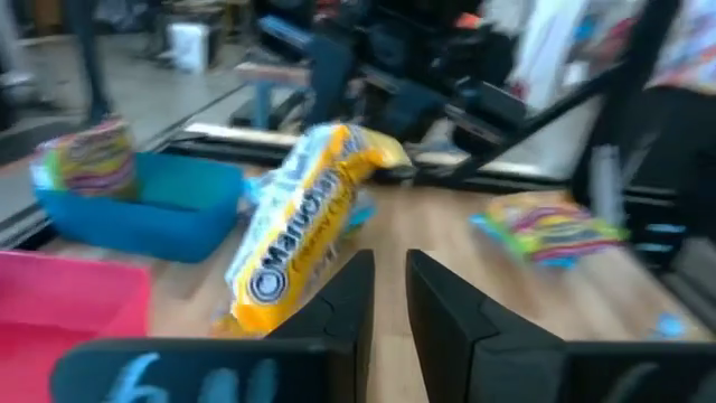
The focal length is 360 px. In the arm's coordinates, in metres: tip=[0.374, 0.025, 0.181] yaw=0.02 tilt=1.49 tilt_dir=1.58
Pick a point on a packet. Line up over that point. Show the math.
Packet: pixel (83, 161)
Going straight down, the gripper lands: below the picture
Offset right in the picture ≈ -0.294 m
Offset up in the picture ≈ 0.268 m
Picture right, in the arm's axes = (cos(yaw), sin(yaw)) = (cos(0.02), sin(0.02)) = (1.000, 0.020)
Picture up, in the arm's axes = (-sin(yaw), cos(yaw)) = (-0.020, 1.000)
Move = offset right × picture right + offset up × picture up = -0.294 × (1.000, 0.020) + 0.268 × (-0.020, 1.000) = (-0.299, 0.262) m
New position = tip + move = (0.374, 0.025) + (-0.299, 0.262) = (0.075, 0.287) m
Distance to move = √((-0.299)² + 0.262²) = 0.398 m
Lined up already (within 0.02 m)? 0.398 ≥ 0.02, so no
